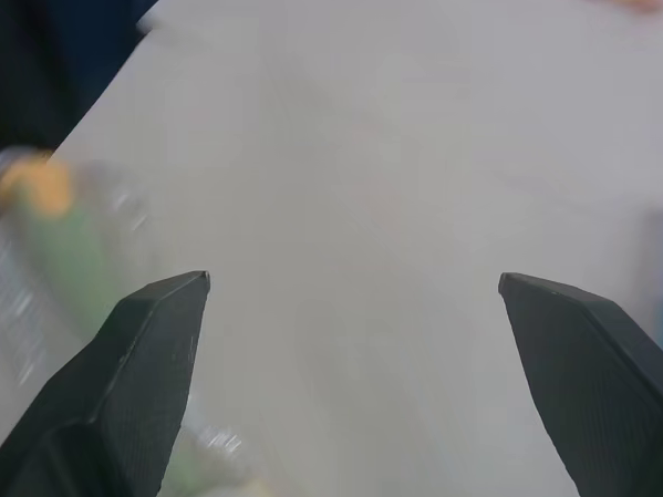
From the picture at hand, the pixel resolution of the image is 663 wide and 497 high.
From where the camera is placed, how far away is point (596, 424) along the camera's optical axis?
2.66 inches

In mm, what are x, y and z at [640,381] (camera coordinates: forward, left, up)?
(60, -44, -19)

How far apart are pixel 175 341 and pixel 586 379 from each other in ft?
0.235

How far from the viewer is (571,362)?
0.243ft

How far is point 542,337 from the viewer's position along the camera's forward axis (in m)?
0.084

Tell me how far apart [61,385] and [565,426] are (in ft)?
0.265

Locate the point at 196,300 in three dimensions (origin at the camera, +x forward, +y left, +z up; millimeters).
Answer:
(93, 29, -11)

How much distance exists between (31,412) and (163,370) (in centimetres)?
2.0

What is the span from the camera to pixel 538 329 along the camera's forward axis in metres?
0.086

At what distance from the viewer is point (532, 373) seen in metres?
0.087

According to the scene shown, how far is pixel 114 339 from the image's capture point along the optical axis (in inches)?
2.58

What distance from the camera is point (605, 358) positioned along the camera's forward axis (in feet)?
0.216

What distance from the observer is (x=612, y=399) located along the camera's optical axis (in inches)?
2.54

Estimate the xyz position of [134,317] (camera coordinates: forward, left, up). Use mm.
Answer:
(70, 32, -11)

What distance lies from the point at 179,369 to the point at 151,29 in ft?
1.098

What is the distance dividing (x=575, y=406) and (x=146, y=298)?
3.00 inches

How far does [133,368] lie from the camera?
63mm
